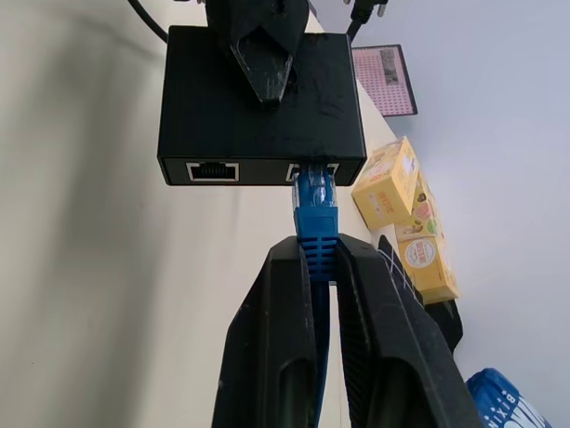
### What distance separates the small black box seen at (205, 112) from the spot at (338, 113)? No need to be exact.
0.04 m

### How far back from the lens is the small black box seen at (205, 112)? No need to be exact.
0.10 m

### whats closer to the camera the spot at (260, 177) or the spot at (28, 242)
the spot at (260, 177)

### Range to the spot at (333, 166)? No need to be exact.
0.11 m

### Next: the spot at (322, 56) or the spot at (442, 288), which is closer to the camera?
the spot at (322, 56)

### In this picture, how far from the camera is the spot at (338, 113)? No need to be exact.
0.11 m

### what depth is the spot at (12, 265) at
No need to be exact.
0.14 m

